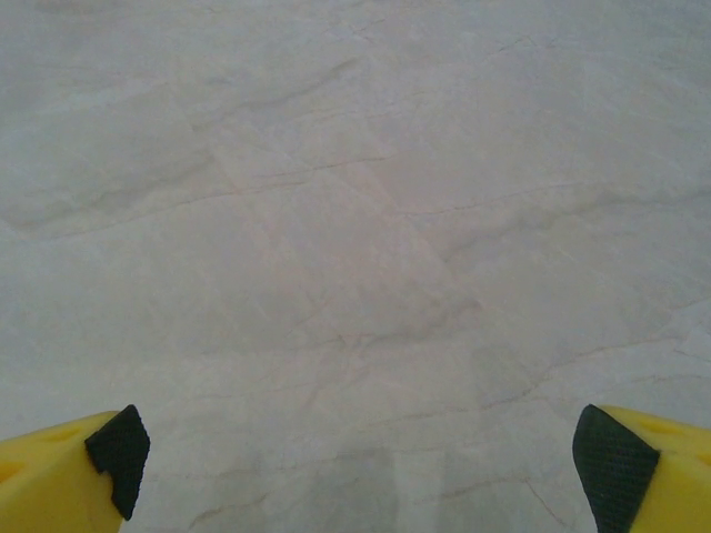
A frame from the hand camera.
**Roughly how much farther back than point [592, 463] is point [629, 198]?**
~0.112 meters

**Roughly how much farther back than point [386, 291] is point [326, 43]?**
~0.066 meters

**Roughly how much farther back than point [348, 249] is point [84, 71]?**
~0.048 meters

